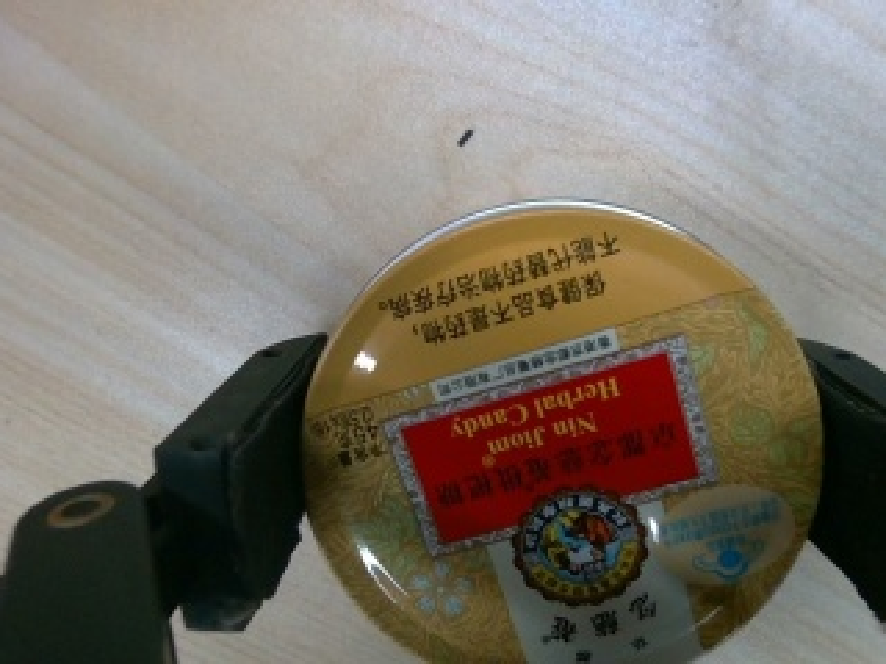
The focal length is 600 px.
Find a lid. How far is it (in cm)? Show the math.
Position in the image: (563, 452)
Opposite edges: (308, 431), (820, 431)
Apparent span = 820 − 308 = 512 px
Real span ≈ 6.0 cm
Depth = focal length × real span ÷ apparent span = 600 × 6.0 ÷ 512 = 7.0 cm
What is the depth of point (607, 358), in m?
0.067
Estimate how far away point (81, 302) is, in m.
0.101
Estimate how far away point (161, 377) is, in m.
0.103
